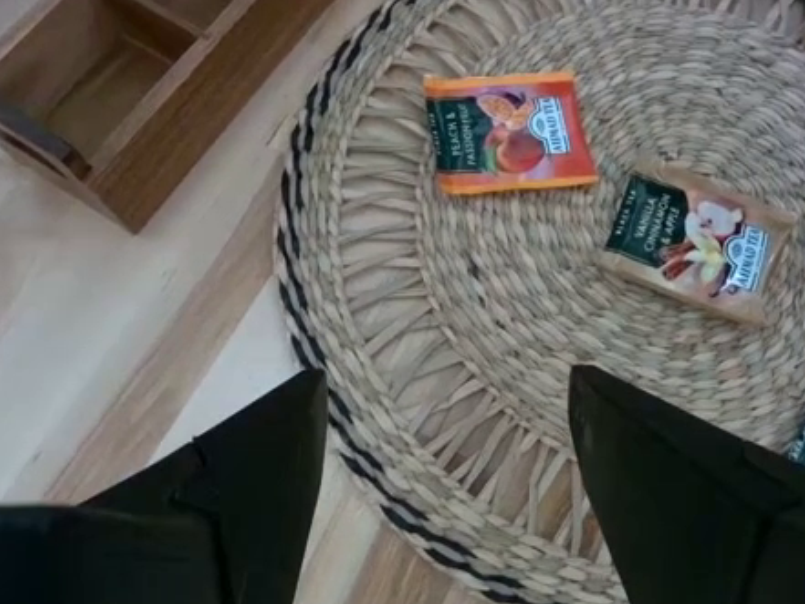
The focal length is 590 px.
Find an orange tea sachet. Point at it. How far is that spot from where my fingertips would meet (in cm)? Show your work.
Where the fingertips would meet: pixel (452, 397), depth ≈ 11.0 cm
Orange tea sachet: pixel (506, 121), depth ≈ 28.2 cm
Forward = object depth − fingertip depth = 28.2 − 11.0 = 17.2 cm
Right of the fingertips ≈ 4.2 cm
Down from the fingertips ≈ -10.1 cm
Distance = √(forward² + right² + down²) = √(17.2² + 4.2² + (-10.1)²) = 20.4 cm
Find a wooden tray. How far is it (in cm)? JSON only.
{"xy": [108, 90], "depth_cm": 28.5}
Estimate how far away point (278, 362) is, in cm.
25.4
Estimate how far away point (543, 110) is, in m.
0.284
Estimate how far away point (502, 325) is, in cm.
25.9
